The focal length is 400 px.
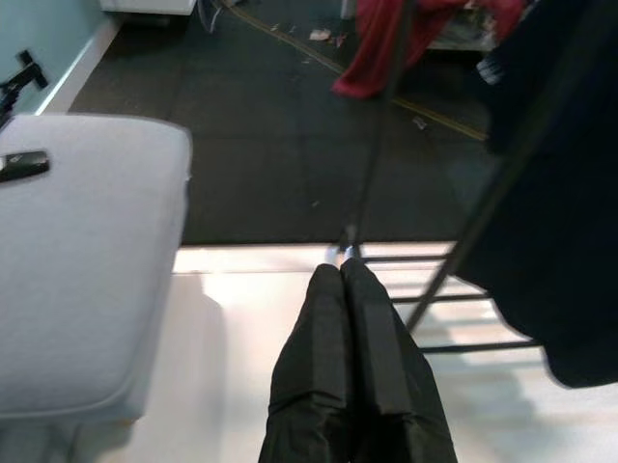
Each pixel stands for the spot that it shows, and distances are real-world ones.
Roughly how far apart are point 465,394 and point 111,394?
2.118 ft

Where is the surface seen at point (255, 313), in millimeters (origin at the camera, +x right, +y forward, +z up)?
(-124, 861, -177)

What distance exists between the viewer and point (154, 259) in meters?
0.532

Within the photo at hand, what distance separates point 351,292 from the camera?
81mm

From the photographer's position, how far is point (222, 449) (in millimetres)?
688

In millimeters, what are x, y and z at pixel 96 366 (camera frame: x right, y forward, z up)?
(-232, 423, -143)

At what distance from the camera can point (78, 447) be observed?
67.3 cm

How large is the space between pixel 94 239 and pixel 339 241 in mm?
571

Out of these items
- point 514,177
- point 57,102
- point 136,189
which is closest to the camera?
point 514,177

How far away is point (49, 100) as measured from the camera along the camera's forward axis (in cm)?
115.0

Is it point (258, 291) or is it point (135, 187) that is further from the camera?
point (258, 291)

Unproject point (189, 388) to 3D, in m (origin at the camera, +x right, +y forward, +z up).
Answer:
(-0.233, 0.750, -0.296)

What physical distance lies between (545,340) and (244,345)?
548 mm

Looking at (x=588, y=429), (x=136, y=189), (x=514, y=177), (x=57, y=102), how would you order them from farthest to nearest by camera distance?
1. (x=57, y=102)
2. (x=588, y=429)
3. (x=136, y=189)
4. (x=514, y=177)

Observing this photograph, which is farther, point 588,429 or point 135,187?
point 588,429

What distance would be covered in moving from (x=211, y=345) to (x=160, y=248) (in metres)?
0.333

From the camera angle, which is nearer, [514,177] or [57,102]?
[514,177]

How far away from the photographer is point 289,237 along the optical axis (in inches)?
39.54

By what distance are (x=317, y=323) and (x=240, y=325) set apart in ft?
2.639

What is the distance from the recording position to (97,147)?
65.1 centimetres

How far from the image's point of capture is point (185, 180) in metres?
0.675

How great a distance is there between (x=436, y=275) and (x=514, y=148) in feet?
0.564

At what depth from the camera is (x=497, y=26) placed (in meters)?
1.245
